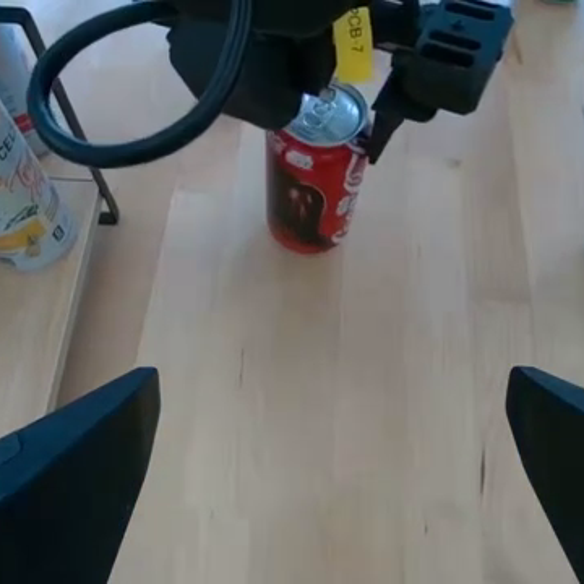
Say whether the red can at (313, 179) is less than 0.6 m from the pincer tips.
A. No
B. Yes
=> B
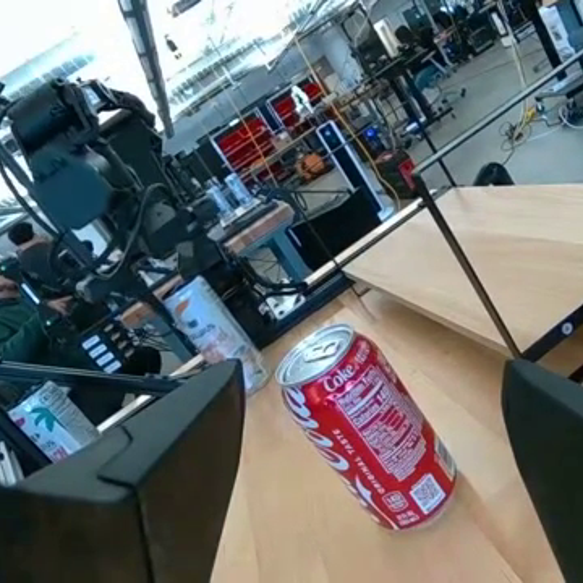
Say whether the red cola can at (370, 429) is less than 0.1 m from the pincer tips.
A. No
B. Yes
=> A
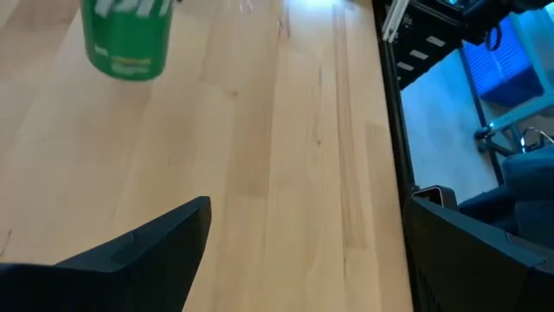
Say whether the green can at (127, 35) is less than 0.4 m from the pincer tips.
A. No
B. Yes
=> B
